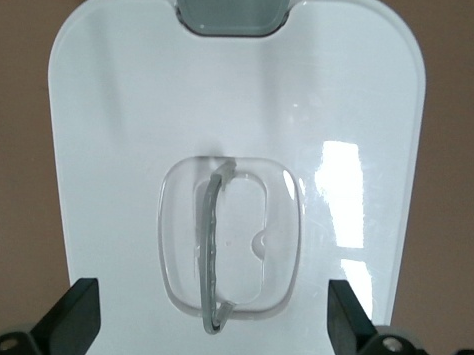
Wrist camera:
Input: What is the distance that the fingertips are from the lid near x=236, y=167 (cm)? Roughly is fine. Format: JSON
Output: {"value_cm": 10}
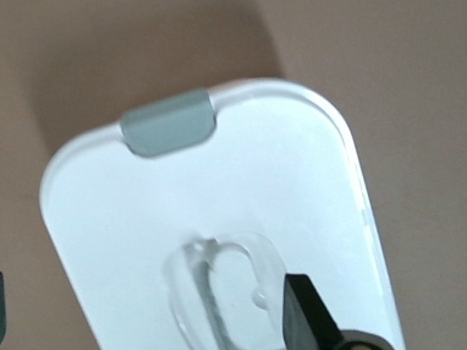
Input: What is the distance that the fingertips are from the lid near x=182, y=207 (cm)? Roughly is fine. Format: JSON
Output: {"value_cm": 19}
